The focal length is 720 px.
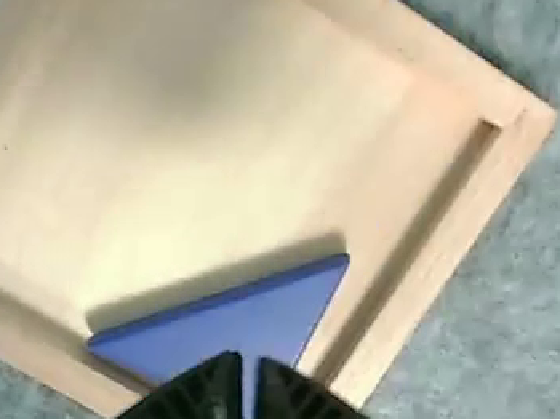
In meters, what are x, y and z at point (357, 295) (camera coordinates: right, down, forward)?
(0.020, 0.022, 0.181)

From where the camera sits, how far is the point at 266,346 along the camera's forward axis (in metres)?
0.178

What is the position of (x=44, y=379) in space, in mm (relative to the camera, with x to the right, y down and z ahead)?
(-58, 42, 176)

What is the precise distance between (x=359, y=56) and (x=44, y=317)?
10.0 centimetres

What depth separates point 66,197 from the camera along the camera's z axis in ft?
0.577

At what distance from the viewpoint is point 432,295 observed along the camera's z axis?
17.5 centimetres

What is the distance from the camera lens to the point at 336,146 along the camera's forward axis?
0.575 ft

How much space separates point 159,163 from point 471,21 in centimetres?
8.2

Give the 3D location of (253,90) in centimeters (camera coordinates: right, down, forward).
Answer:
(-0.6, -2.8, 17.3)

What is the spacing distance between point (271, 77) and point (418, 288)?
6.2cm

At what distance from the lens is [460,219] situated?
0.565 feet

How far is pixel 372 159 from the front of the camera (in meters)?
0.176

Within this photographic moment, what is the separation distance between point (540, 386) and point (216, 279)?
0.090 meters

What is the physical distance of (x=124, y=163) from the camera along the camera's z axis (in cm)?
17.5

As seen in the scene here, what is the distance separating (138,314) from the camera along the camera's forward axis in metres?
0.181

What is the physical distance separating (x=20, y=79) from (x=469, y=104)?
0.105m

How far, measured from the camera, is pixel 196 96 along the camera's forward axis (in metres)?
0.173

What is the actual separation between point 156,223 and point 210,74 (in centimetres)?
3.8
